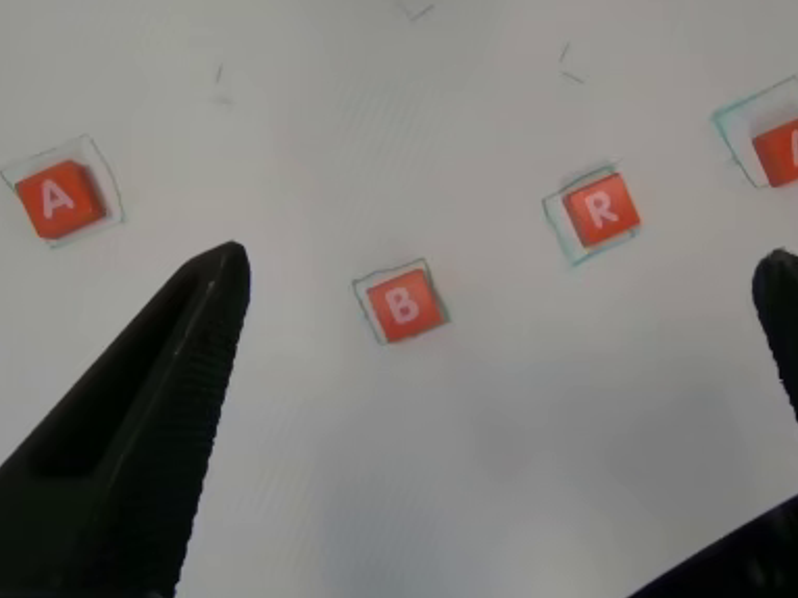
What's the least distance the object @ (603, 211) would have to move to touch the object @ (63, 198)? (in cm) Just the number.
23.5
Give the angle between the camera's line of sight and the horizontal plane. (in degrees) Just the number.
88
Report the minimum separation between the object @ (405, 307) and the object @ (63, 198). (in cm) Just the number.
13.9
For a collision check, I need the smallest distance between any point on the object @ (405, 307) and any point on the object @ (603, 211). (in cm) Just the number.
7.9
